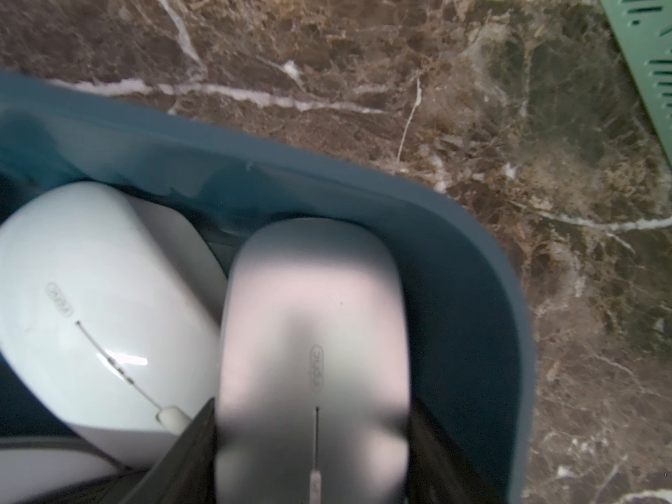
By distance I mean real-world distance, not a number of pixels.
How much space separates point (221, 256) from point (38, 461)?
84 mm

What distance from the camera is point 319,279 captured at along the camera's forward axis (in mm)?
85

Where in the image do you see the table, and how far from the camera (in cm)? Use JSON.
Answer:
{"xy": [476, 110], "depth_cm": 15.8}

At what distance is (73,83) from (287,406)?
0.467 feet

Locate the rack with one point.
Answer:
[671, 110]

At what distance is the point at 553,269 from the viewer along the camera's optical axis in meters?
0.174

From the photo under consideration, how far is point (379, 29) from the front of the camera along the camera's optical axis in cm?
14.2

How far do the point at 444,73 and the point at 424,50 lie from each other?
15 mm

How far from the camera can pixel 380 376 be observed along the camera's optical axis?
84 millimetres

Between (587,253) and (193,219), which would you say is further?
(587,253)

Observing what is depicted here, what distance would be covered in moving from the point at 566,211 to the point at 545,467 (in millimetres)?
137

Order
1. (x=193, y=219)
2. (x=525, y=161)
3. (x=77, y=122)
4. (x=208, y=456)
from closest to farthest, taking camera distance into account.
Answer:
(x=77, y=122)
(x=208, y=456)
(x=193, y=219)
(x=525, y=161)

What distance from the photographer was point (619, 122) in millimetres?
186

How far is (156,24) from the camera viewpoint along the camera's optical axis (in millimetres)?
113

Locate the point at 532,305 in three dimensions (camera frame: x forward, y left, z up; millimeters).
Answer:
(170, -108, -28)

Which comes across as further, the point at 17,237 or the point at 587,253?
the point at 587,253

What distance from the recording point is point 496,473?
3.40 inches

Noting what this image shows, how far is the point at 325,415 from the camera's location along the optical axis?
0.081 metres

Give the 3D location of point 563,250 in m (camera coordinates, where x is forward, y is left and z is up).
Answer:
(0.175, -0.129, 0.000)
